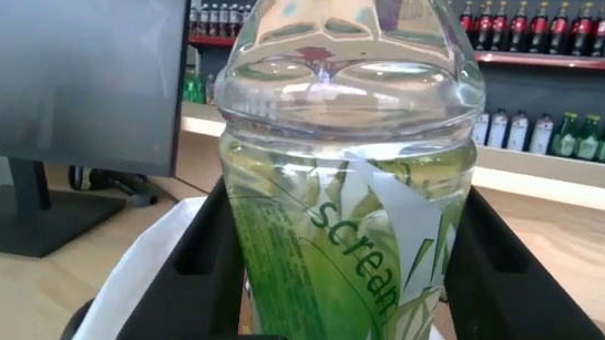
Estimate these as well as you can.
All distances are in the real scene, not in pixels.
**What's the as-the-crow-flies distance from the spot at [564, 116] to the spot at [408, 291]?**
1891 millimetres

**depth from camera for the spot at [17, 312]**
362 millimetres

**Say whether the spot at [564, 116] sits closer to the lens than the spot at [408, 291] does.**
no

